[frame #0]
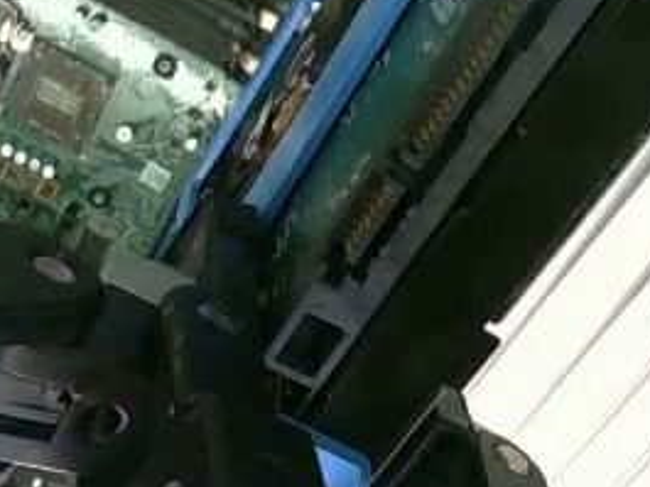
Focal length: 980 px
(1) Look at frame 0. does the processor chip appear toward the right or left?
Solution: left
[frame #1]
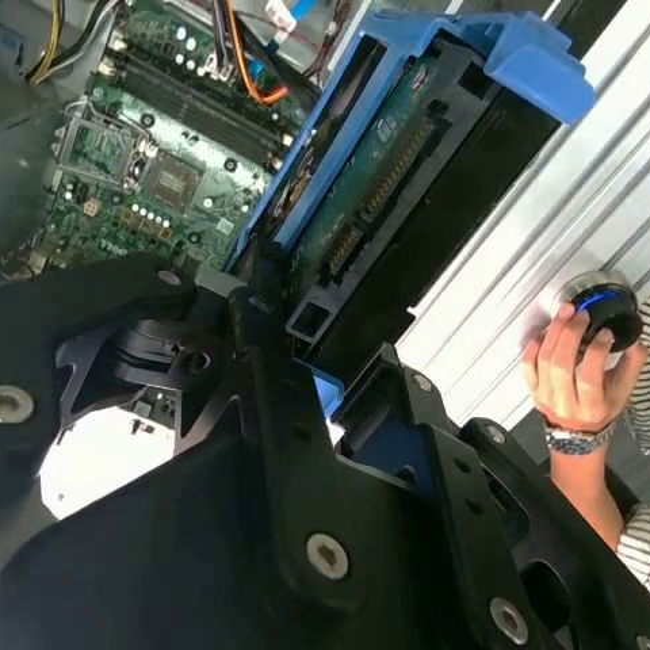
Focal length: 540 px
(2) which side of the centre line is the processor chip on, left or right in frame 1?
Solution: left
